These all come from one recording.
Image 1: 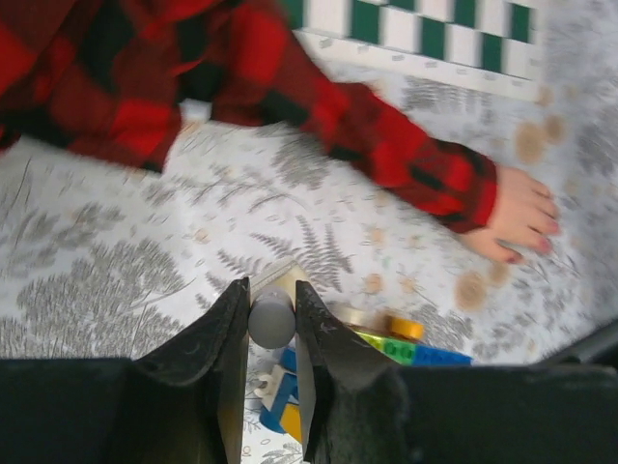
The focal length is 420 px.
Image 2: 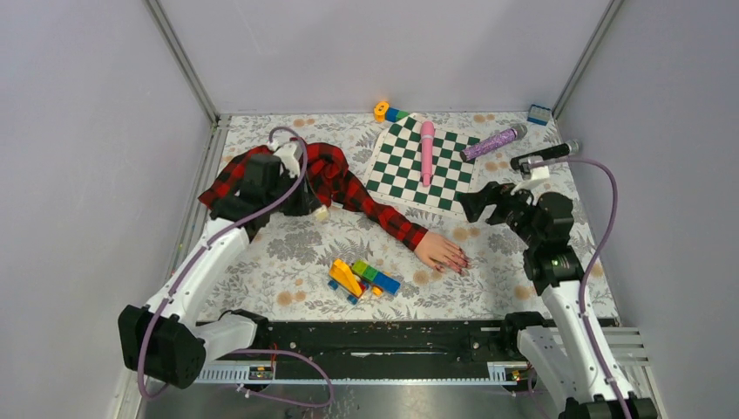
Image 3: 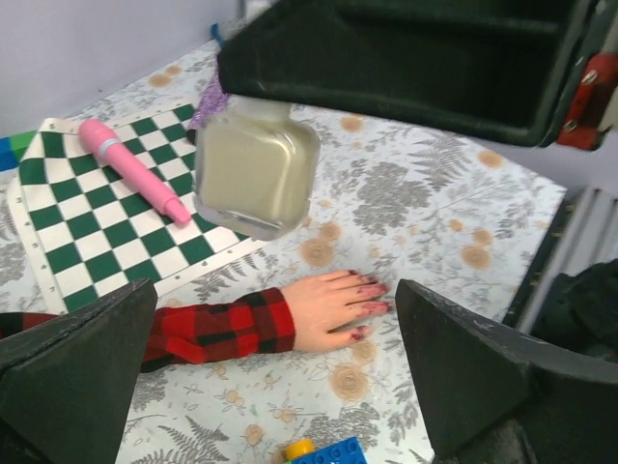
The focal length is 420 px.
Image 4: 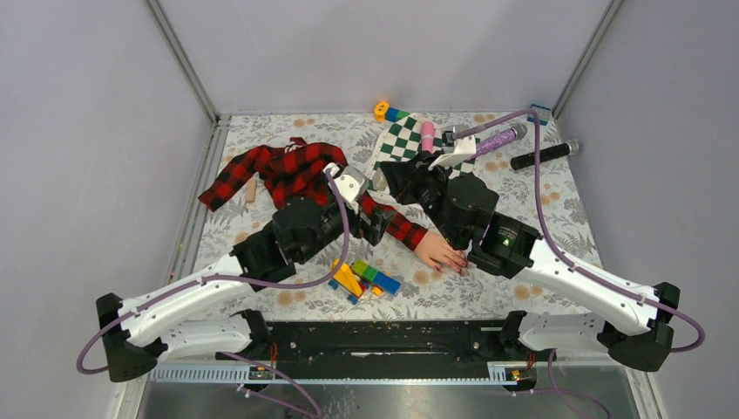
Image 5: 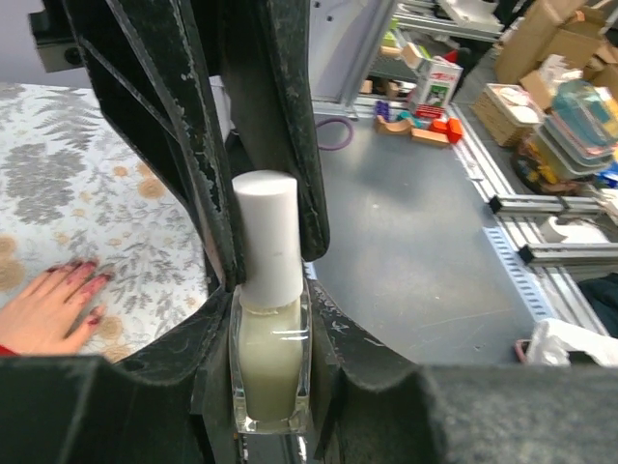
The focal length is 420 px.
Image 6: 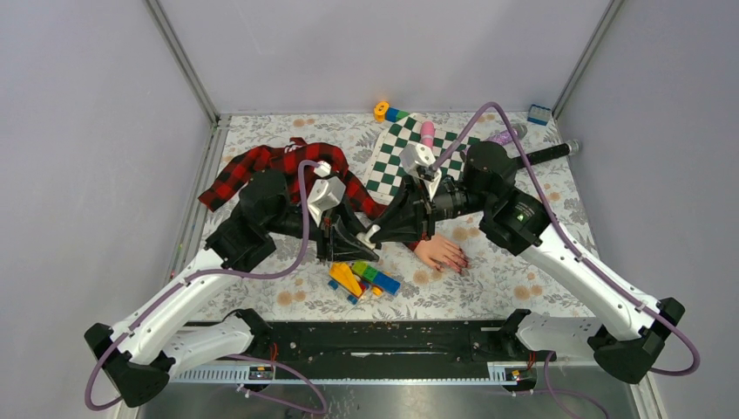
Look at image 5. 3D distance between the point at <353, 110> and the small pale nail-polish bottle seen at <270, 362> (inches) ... 32.1
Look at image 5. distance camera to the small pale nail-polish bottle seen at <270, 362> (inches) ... 3.9
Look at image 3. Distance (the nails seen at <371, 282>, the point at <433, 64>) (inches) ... 17.1
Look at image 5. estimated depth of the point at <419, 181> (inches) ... 30.8
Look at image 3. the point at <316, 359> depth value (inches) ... 18.5
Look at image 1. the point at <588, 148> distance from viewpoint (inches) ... 19.7
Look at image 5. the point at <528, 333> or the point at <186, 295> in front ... point at <186, 295>
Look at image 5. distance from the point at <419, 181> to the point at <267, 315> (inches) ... 28.4
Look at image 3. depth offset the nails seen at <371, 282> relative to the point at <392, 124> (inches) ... -8.6
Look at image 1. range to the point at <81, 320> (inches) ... 10.9
